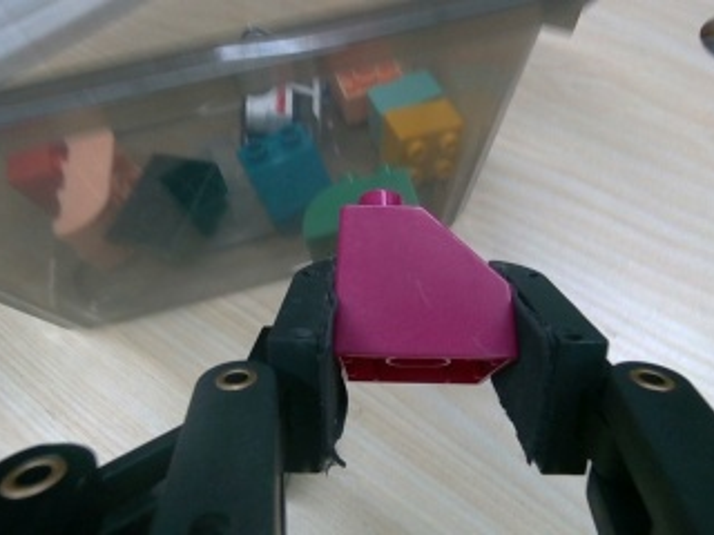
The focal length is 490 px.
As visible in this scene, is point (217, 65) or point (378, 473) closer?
point (217, 65)

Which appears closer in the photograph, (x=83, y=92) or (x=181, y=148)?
(x=83, y=92)

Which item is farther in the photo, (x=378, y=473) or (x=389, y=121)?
(x=378, y=473)

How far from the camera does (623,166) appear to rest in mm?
239

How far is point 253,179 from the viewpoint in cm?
14.8

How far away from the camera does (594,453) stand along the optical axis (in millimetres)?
72

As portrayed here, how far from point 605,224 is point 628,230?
0.010 metres

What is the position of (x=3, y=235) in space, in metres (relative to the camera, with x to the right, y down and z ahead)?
(-0.099, -0.009, 0.139)

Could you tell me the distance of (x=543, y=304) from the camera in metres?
0.083

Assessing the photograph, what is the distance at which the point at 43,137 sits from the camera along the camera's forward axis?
9.8cm

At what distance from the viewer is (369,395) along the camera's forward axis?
0.194m

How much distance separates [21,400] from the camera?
7.98 inches

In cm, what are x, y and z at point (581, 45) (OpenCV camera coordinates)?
(13.4, -13.3, 28.3)

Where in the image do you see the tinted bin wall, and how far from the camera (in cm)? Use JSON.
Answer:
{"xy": [128, 146], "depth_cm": 12.1}

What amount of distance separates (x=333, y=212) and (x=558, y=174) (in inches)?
4.99

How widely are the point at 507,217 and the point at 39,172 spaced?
0.185 m

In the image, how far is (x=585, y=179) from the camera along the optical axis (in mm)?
236

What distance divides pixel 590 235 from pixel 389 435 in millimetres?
130
